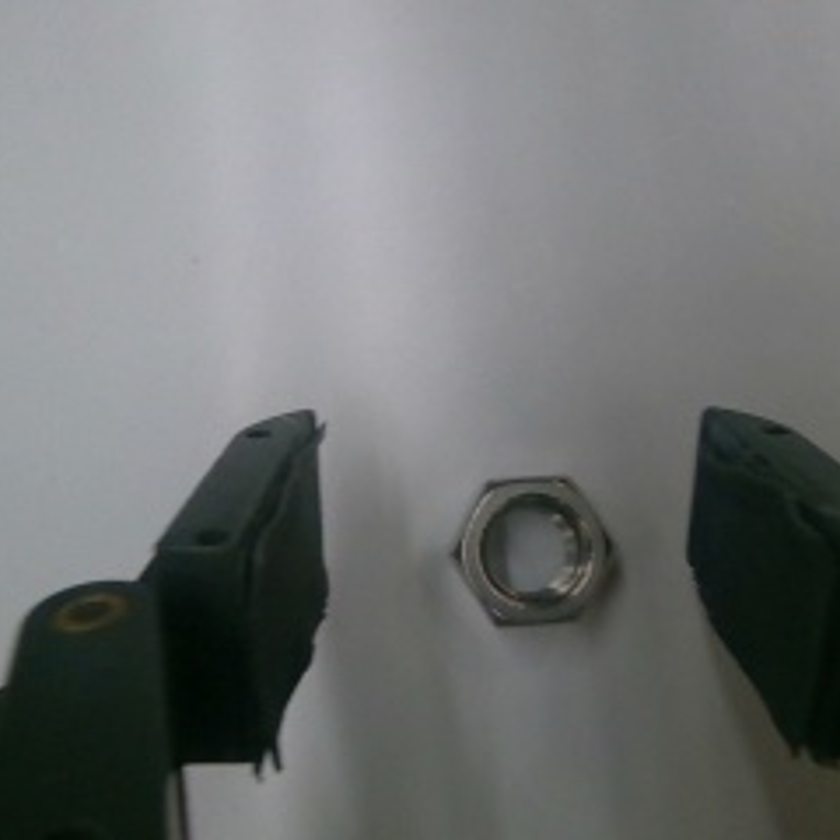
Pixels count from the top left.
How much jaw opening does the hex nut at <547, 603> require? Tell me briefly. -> In reality, the hex nut at <547, 603> is 2 cm wide.
